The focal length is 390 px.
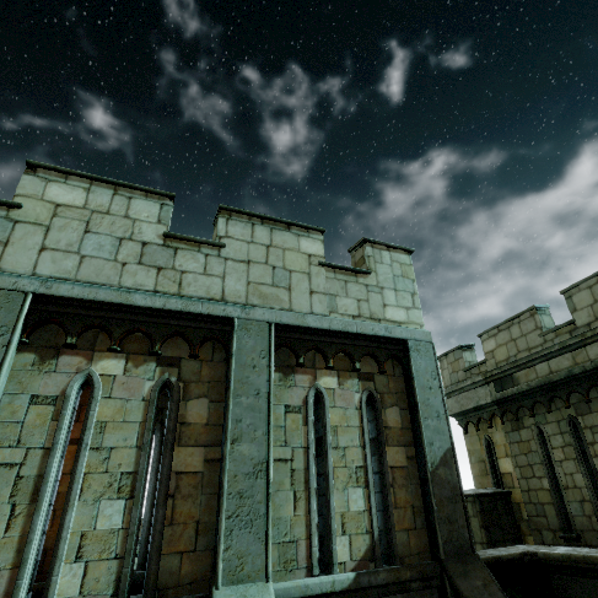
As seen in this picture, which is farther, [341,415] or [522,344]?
[522,344]

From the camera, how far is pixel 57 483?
490 cm

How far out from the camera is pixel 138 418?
5336 mm

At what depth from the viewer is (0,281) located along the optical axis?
5279 mm

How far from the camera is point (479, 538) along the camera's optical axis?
981cm

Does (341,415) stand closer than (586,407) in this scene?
Yes

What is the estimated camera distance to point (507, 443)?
10.8m

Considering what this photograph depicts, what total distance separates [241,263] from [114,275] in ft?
6.15

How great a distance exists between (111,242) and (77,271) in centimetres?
65

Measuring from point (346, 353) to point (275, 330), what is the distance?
1.32 meters

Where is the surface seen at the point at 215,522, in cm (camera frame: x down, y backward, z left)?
(280, -510, 102)

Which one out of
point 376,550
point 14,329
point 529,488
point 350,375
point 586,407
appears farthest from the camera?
point 529,488

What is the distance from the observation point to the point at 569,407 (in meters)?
9.12

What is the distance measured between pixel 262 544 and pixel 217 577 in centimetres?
58

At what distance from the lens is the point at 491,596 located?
204 inches

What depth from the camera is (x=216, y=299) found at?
6242 millimetres

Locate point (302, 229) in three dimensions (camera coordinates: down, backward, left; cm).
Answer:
(-134, -751, -10)

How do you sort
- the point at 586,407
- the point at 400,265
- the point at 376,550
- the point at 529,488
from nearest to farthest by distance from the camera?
the point at 376,550, the point at 400,265, the point at 586,407, the point at 529,488

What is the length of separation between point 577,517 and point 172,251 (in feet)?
34.4

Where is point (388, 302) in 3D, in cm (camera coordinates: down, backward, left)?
(7, -746, -175)

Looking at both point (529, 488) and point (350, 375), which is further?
point (529, 488)

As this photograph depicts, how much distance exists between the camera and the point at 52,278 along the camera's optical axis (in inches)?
222

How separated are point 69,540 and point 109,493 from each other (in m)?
0.55
